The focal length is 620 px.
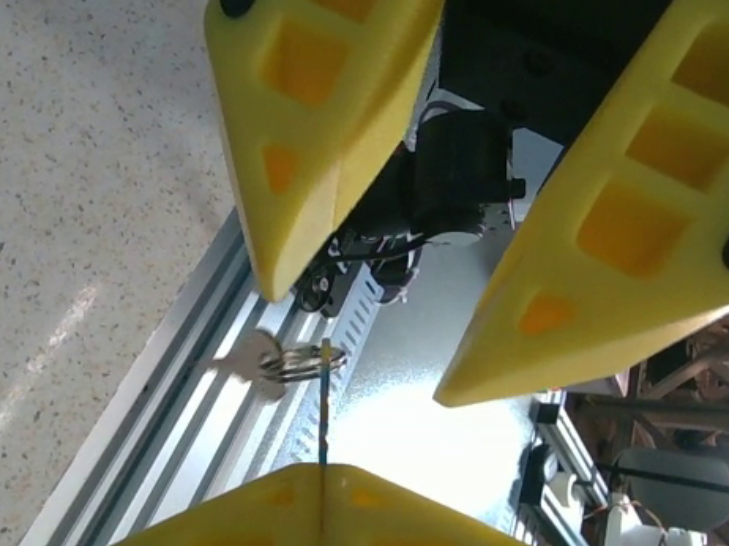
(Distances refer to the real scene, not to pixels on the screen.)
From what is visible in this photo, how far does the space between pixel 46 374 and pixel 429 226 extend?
26.5cm

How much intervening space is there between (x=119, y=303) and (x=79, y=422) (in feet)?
0.22

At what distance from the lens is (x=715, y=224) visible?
0.254ft

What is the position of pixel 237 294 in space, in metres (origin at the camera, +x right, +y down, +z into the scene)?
(-0.086, 0.014, 0.410)

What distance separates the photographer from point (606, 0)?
0.370 ft

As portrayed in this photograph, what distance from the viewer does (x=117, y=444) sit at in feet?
1.08

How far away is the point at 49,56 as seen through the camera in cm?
30.9

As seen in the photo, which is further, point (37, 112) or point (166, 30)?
point (166, 30)

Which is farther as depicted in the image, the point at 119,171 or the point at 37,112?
the point at 119,171

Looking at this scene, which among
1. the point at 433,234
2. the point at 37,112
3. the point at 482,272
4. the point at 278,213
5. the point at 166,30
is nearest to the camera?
the point at 278,213

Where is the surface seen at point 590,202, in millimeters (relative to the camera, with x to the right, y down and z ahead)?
(28, -9, 80)

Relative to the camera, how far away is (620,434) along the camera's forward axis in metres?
3.55

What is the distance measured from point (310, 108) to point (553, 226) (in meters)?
0.04

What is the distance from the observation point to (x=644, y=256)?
0.08 metres

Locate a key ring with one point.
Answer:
(305,360)

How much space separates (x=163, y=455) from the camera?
0.35 meters

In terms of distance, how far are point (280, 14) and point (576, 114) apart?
0.08 meters

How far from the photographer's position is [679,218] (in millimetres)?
78
